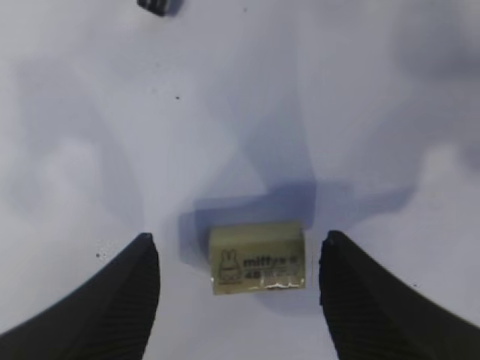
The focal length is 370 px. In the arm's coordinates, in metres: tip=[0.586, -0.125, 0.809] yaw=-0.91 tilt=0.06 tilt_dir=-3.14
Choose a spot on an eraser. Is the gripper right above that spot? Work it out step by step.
Eraser: pixel (257, 268)
Spot straight below the gripper: (238, 242)
Error right in the picture ≈ 0.007 m
Error up in the picture ≈ -0.009 m
Picture right, in the arm's axes = (cos(yaw), sin(yaw)) = (cos(-0.91), sin(-0.91)) = (0.614, -0.790)
Picture up, in the arm's axes = (-sin(yaw), cos(yaw)) = (0.790, 0.614)
Move = error right × picture right + error up × picture up = 0.007 × (0.614, -0.790) + (-0.009) × (0.790, 0.614) = (-0.003, -0.011) m
Goal = tip + move = (0.586, -0.125) + (-0.003, -0.011) = (0.583, -0.136) m
Length of the move = √((-0.003)² + (-0.011)²) = 0.011 m
Lined up (within 0.02 m)? 0.011 < 0.02, so yes
